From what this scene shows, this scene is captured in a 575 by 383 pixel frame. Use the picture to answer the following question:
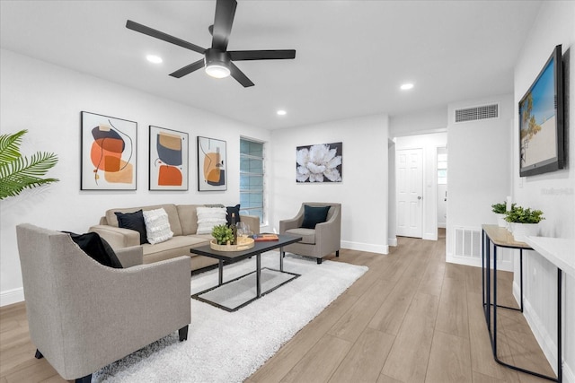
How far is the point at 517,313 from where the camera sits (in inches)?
94.9

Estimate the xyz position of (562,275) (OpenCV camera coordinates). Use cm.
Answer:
(164, 50, 158)

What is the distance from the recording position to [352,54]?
8.73 ft

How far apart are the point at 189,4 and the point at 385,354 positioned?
2.88 m

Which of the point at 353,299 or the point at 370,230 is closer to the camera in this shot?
the point at 353,299

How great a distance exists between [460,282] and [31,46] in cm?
526

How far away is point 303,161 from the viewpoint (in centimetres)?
562

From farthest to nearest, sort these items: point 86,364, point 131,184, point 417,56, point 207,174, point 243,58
point 207,174 → point 131,184 → point 417,56 → point 243,58 → point 86,364

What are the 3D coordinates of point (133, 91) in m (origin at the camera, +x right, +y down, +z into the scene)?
(-2.09, -1.35, 3.58)

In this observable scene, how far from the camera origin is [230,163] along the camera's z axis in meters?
5.02

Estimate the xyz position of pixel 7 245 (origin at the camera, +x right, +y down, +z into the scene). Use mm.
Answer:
(-2760, 532, 2609)

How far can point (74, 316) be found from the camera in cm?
133

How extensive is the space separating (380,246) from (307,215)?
1.42 meters

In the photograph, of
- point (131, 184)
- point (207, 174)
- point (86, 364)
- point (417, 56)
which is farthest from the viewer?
point (207, 174)

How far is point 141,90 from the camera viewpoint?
3645mm

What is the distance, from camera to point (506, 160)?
3719mm

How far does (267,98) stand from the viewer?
13.0 feet

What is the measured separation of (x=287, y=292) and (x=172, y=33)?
2.73m

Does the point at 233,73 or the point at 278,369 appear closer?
the point at 278,369

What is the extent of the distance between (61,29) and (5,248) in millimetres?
2152

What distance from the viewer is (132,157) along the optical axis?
354cm

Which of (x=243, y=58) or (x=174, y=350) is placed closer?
(x=174, y=350)

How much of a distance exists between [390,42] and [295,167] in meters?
3.50
